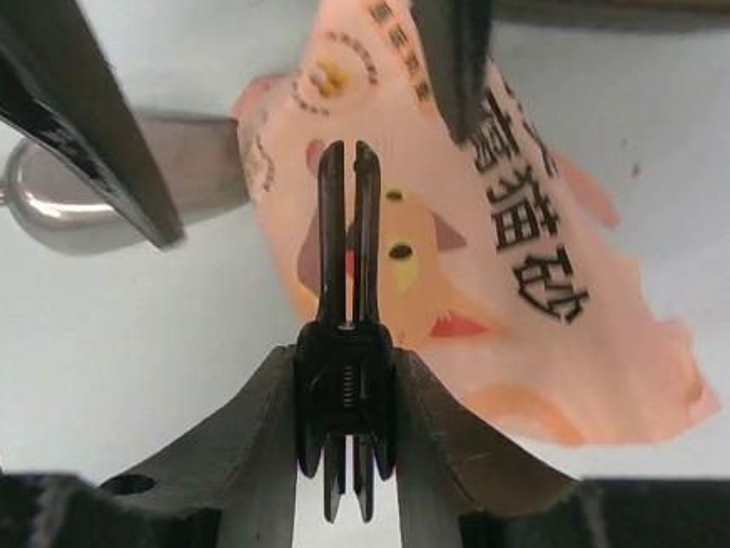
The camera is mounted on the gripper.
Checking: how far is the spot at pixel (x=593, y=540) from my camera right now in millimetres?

~35 millimetres.

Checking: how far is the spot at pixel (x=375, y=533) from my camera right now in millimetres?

~386 millimetres.

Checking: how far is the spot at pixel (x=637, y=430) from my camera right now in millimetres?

~231 millimetres.

